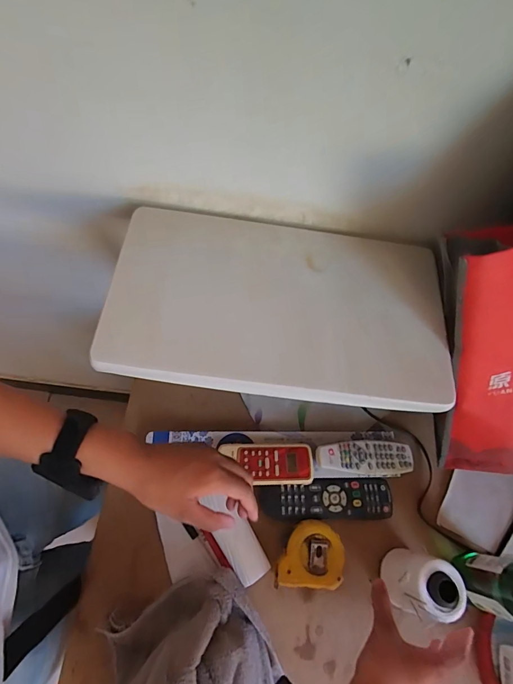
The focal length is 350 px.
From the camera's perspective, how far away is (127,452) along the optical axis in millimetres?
335

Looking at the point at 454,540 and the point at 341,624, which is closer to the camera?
the point at 341,624

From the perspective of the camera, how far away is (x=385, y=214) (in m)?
0.391

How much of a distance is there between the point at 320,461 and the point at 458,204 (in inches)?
14.04

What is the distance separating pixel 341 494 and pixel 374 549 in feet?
0.286

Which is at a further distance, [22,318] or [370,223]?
[22,318]

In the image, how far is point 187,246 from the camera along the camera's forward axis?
39.6 centimetres

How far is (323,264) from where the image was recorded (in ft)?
1.295

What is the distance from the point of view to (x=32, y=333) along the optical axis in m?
0.748

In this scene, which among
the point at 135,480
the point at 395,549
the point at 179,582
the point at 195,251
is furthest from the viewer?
the point at 395,549

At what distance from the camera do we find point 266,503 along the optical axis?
48.6cm

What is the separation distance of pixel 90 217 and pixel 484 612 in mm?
722

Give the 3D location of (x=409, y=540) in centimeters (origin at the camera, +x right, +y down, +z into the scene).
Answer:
(21.7, 28.1, 50.0)

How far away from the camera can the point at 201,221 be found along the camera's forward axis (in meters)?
0.409

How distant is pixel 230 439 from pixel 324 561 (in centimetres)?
19.7

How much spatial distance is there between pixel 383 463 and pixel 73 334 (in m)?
0.661

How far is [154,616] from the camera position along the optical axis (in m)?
0.419

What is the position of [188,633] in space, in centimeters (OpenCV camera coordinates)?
(-7.2, 31.0, 37.7)

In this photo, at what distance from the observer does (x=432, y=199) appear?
36.9 cm

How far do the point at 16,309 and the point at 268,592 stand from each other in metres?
0.661

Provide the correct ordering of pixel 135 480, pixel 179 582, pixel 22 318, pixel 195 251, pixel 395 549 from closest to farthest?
pixel 135 480 → pixel 195 251 → pixel 179 582 → pixel 395 549 → pixel 22 318

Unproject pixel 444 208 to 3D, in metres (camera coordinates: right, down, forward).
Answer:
(0.198, -0.141, 0.372)

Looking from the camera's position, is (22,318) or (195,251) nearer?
(195,251)
